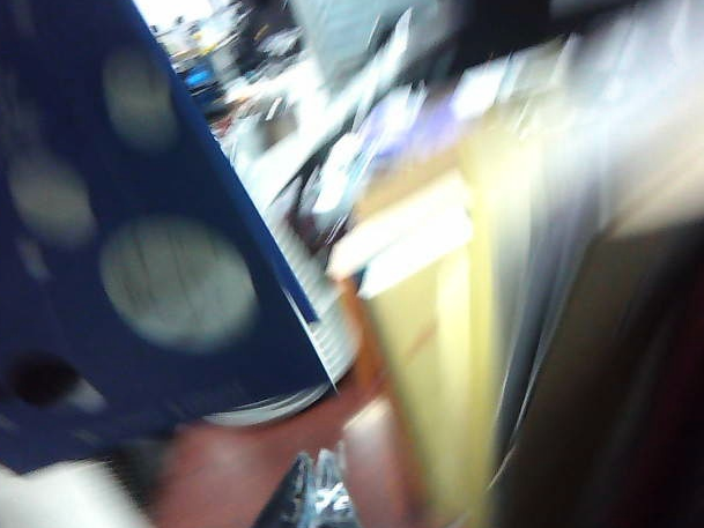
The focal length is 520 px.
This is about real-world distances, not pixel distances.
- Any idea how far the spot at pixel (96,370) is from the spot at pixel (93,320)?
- Approx. 25mm.
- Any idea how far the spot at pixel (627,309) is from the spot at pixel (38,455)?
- Approx. 252mm.
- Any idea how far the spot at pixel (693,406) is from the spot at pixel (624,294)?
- Approx. 67mm.
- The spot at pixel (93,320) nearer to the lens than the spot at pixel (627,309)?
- Nope.
